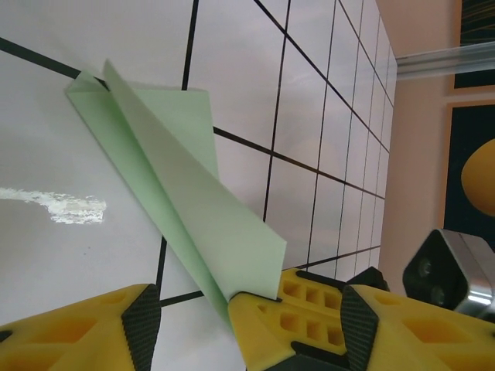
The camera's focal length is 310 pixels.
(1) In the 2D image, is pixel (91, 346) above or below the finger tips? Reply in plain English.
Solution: Pixel (91, 346) appears below the finger tips in the 2D image.
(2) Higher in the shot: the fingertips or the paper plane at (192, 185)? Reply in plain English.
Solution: In the shot, the paper plane at (192, 185) appears higher than the fingertips.
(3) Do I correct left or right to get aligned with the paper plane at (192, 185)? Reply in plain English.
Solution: The paper plane at (192, 185) lies to the gripper's left.
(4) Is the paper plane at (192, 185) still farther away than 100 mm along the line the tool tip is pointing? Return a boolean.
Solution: false
